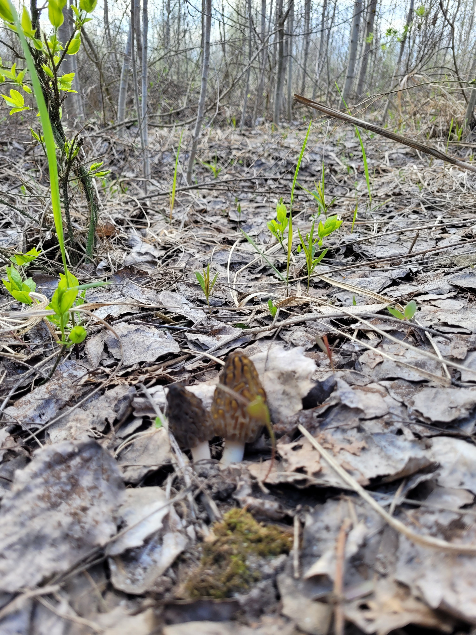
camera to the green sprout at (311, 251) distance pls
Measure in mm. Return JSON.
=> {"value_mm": 481}
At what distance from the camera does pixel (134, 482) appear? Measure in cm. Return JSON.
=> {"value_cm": 31.6}
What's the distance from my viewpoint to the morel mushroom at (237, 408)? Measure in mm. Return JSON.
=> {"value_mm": 309}
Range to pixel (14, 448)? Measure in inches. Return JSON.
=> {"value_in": 13.5}
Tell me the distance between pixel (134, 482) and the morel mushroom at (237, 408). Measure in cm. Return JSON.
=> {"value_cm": 8.4}
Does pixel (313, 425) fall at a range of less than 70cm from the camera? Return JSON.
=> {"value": true}
